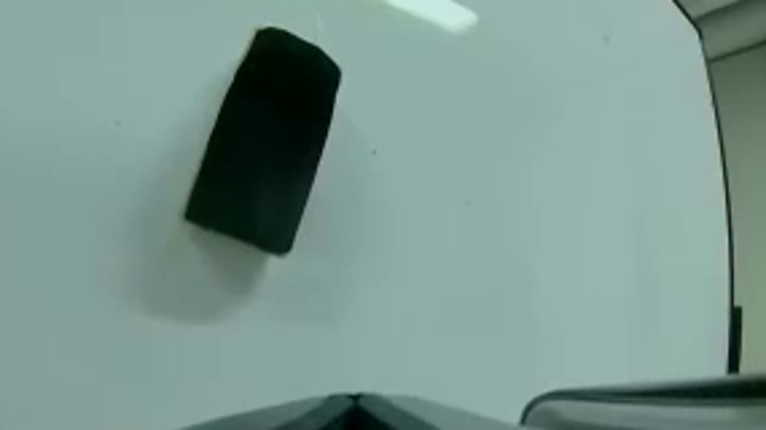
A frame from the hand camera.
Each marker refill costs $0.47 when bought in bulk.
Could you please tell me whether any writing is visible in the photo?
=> No, none is visible
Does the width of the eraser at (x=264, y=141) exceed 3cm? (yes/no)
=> Yes
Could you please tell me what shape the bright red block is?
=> The block is roughly rectangular, but it is black rather than red.
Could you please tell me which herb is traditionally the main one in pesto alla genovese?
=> Basil
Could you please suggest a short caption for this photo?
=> Black block on a white surface
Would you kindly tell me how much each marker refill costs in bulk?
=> $0.47
